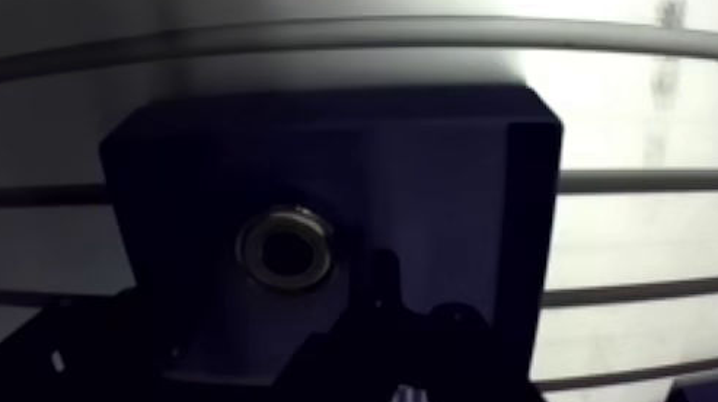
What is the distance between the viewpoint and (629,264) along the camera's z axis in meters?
0.19

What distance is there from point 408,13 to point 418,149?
0.134 ft

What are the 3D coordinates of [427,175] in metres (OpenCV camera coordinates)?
(0.021, -0.008, 0.171)

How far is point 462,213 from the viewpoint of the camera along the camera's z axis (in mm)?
177

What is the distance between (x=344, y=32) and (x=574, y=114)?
0.08 m

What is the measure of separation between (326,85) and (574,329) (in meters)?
0.14

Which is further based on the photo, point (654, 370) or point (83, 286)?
point (654, 370)

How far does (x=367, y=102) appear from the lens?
6.08 inches

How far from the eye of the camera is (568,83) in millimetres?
161

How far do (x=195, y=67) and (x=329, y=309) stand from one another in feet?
0.31

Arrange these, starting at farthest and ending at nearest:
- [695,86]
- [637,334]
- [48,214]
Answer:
[637,334], [48,214], [695,86]

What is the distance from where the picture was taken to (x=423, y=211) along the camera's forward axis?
0.18 metres

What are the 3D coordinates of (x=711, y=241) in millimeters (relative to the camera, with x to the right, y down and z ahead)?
(138, 16, 187)

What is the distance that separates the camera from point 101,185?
0.19 meters

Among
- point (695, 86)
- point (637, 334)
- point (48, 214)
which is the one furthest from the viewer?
point (637, 334)

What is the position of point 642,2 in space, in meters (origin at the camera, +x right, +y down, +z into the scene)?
(0.086, -0.061, 0.147)

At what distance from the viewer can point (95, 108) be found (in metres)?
0.17

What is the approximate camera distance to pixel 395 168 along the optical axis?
0.17m

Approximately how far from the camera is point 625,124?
0.17m

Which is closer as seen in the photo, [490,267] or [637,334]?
[490,267]

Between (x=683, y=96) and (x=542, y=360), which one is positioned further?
(x=542, y=360)

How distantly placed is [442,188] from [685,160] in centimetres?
8.9

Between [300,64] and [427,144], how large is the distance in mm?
45
